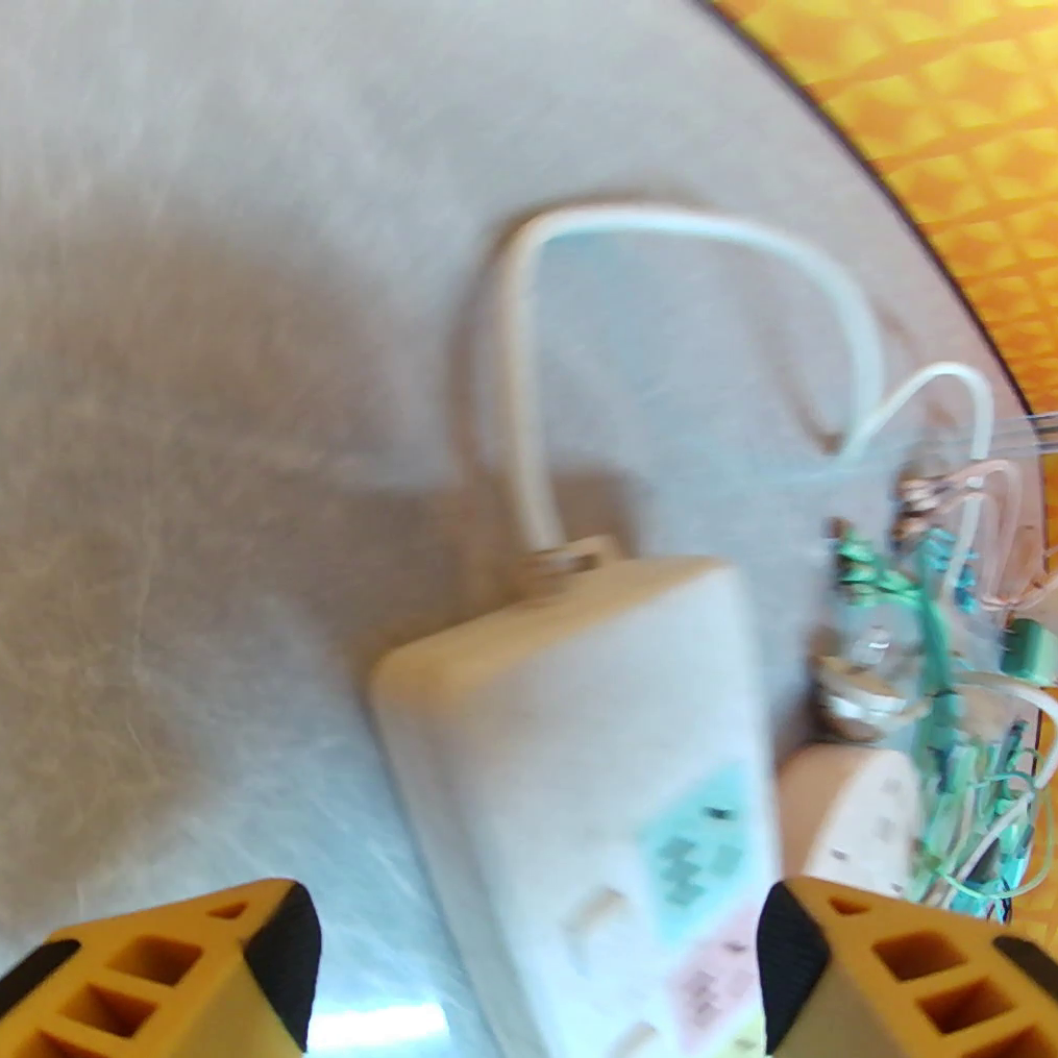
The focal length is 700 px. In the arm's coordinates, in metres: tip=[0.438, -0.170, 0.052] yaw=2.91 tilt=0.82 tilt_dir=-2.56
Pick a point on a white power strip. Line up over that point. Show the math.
White power strip: pixel (580, 754)
Where the gripper would land: (354, 814)
Error right in the image ~ 0.027 m
Error up in the image ~ 0.015 m
Image right, in the arm's axes = (cos(yaw), sin(yaw)) = (cos(2.91), sin(2.91)) = (-0.973, 0.230)
Image up, in the arm's axes = (-sin(yaw), cos(yaw)) = (-0.230, -0.973)
Move = error right * image right + error up * image up = 0.027 * (-0.973, 0.230) + 0.015 * (-0.230, -0.973) = (-0.030, -0.008) m
Target = tip + move = (0.438, -0.170) + (-0.030, -0.008) = (0.408, -0.178) m
Length of the move = sqrt((-0.030)**2 + (-0.008)**2) = 0.031 m
Lined up already (within 0.02 m)? 0.031 >= 0.02, so no
